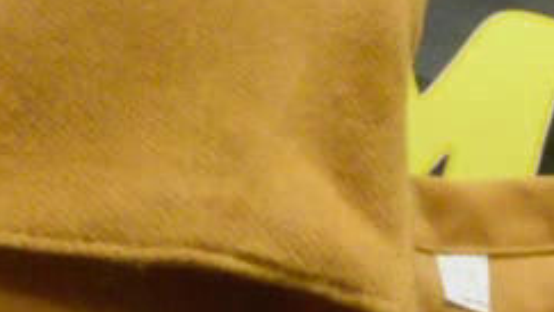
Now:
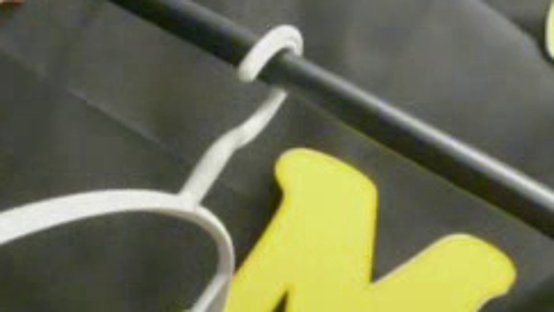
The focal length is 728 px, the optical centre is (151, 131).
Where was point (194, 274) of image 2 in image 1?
hidden
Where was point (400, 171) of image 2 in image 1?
out of view
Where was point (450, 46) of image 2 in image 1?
out of view
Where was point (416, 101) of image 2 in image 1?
out of view
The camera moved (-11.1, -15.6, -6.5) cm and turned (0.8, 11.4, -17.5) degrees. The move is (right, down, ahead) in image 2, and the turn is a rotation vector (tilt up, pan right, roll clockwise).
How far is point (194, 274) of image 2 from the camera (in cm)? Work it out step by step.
Match in image 1: hidden, so can't triangulate
Estimated depth ≈ 70.8 cm
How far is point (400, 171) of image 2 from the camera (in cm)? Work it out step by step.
Match in image 1: out of view, so can't triangulate
Estimated depth ≈ 72.7 cm
